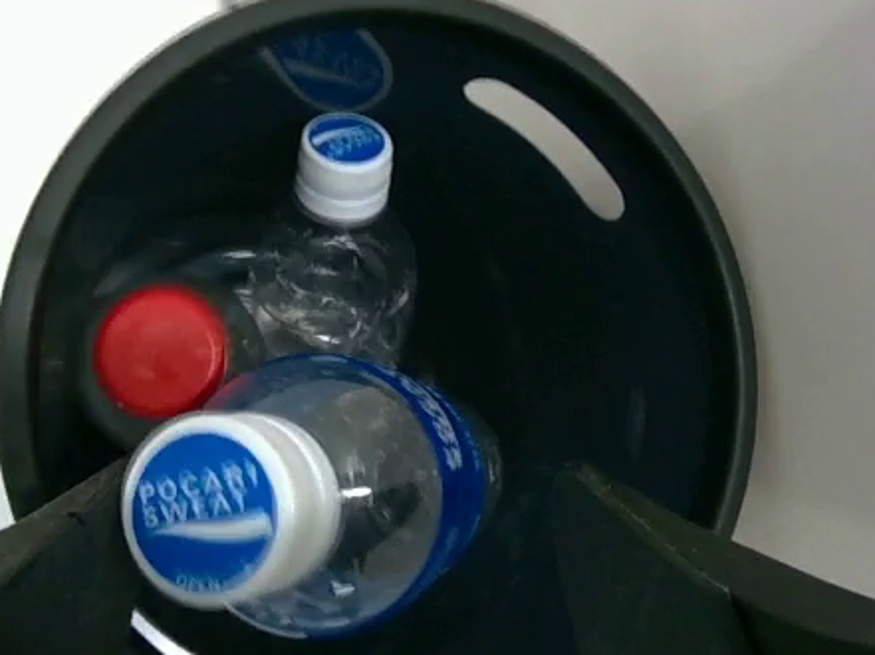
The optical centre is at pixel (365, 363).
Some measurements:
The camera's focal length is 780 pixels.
Relative to the camera, where is the red-capped bottle? Axes are x right, y down, z forward; units are centimeters.

-4.9, -0.2, 18.4

